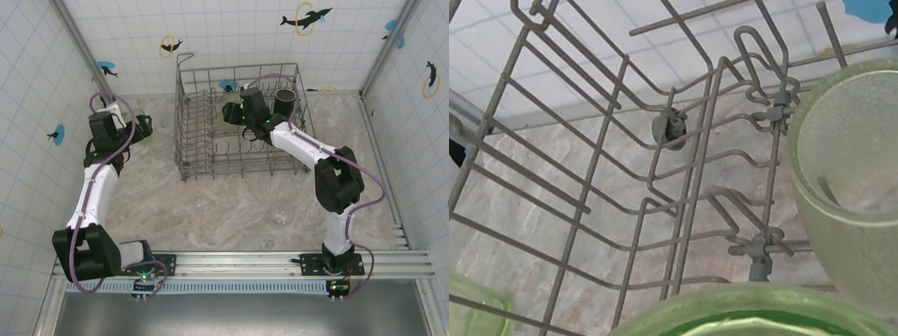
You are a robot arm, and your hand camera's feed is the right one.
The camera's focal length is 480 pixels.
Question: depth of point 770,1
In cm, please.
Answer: 39.0cm

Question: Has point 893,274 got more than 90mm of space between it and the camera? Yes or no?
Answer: yes

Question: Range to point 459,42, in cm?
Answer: 56.7cm

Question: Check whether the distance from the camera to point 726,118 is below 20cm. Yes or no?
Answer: no

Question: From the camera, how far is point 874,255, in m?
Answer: 0.152m

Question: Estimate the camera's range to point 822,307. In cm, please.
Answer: 8.1cm

